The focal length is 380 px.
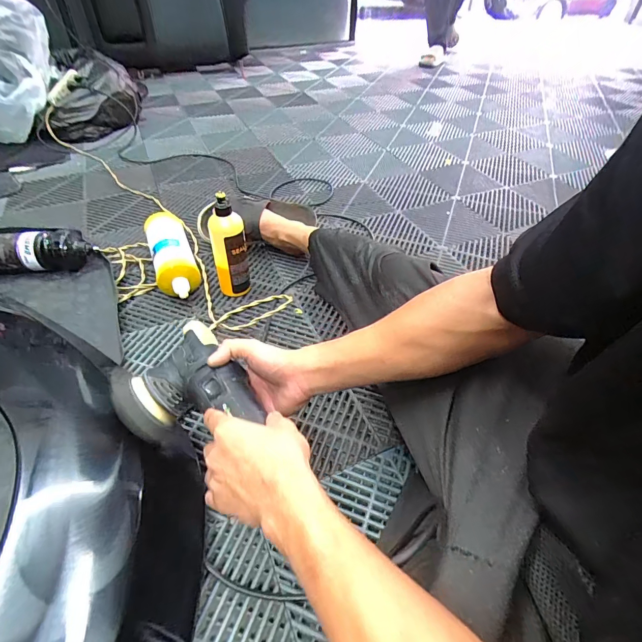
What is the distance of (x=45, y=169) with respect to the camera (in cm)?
117.6

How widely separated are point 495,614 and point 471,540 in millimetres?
51

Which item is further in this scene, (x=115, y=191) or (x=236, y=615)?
(x=115, y=191)

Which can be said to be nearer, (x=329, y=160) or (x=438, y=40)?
(x=329, y=160)

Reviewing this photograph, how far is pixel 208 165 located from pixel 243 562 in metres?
1.100

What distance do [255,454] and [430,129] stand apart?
149.3cm

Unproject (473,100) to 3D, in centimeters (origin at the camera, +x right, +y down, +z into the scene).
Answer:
(69.7, -100.5, 172.5)

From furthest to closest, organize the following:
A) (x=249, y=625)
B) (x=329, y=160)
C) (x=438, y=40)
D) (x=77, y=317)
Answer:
(x=438, y=40), (x=329, y=160), (x=77, y=317), (x=249, y=625)

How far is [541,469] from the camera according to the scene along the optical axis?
305 mm

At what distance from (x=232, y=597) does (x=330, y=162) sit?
1178mm

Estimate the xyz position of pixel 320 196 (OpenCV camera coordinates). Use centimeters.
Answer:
(-0.2, -35.8, 108.3)

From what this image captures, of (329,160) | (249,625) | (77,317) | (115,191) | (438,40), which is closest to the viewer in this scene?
(249,625)

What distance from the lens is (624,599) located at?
226 mm

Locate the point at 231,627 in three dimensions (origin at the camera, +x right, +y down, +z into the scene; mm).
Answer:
(-99, 339, 419)

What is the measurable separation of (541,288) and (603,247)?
6.4 centimetres

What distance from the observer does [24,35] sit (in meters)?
1.227

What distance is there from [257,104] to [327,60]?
33.72 inches

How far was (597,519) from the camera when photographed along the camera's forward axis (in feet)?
0.879

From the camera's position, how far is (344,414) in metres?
0.599

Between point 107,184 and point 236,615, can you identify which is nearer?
point 236,615

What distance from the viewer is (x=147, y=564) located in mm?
518

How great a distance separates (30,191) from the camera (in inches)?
42.41

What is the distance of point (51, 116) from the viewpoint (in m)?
1.287
